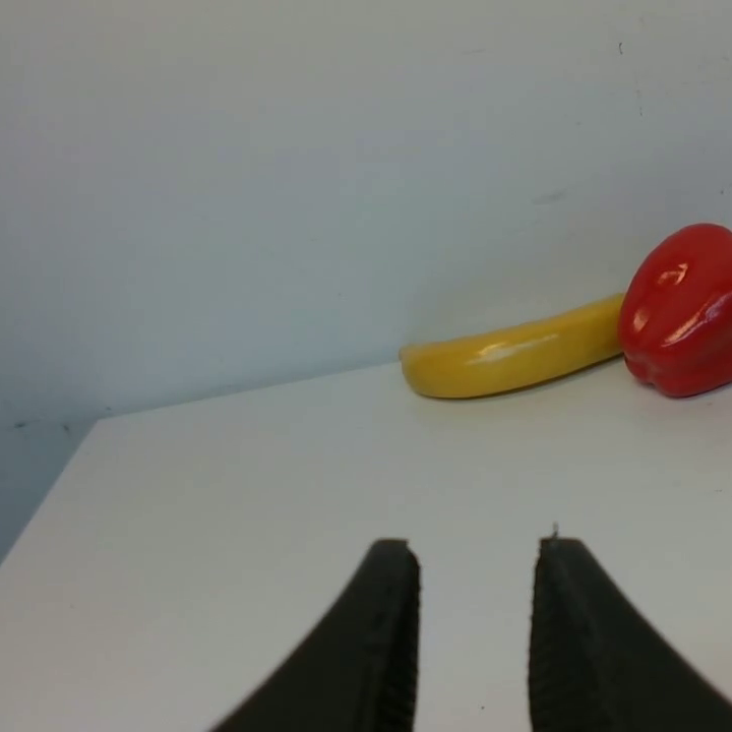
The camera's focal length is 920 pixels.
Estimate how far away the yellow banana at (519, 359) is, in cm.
51.9
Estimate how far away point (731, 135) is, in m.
0.529
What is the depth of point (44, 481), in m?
0.643
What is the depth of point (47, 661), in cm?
40.2
